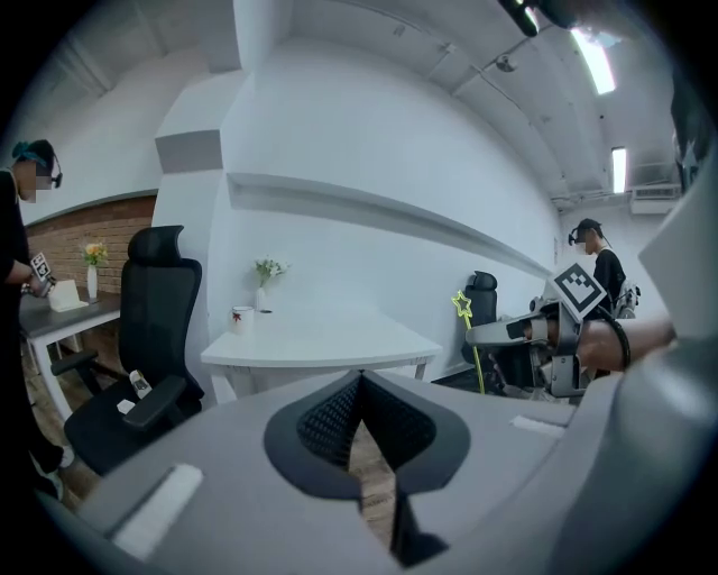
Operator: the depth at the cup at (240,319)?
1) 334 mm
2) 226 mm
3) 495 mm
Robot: 3) 495 mm
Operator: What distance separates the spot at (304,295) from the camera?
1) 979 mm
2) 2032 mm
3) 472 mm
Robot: 1) 979 mm
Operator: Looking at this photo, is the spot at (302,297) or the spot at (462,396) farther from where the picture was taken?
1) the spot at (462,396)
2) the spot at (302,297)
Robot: 2) the spot at (302,297)
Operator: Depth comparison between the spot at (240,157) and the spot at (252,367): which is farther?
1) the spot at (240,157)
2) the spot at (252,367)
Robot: 1) the spot at (240,157)
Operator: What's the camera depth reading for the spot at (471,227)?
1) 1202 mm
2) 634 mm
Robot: 1) 1202 mm
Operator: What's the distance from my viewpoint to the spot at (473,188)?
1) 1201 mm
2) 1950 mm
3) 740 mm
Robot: 1) 1201 mm
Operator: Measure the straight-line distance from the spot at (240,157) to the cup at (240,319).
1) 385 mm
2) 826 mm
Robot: 2) 826 mm
